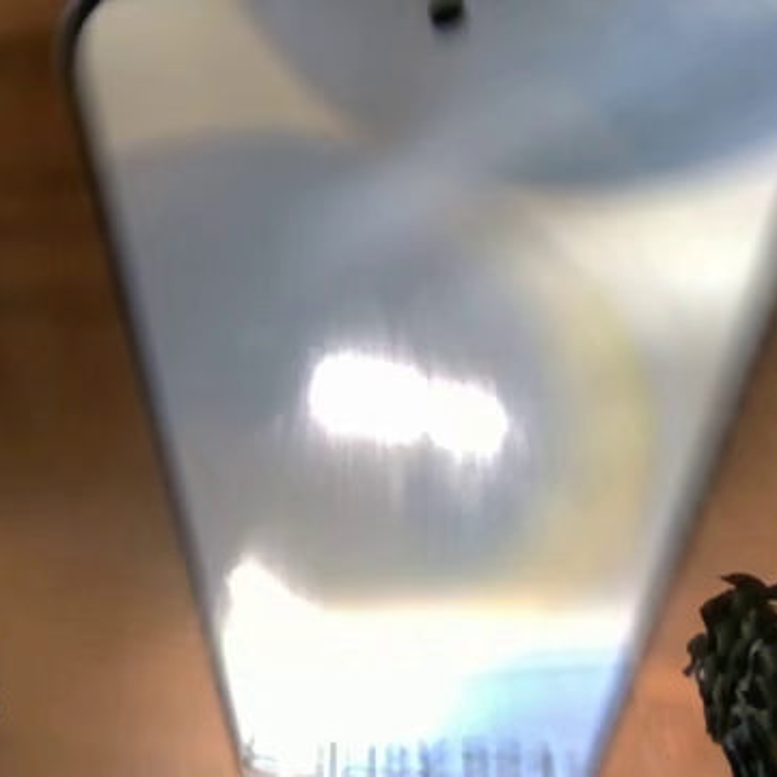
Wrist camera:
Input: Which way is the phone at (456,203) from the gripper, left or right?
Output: Right.
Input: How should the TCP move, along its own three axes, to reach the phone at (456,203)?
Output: 1.6 centimetres right, 5.5 centimetres up, 1.4 centimetres forward.
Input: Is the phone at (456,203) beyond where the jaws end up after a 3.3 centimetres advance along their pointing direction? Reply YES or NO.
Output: NO.
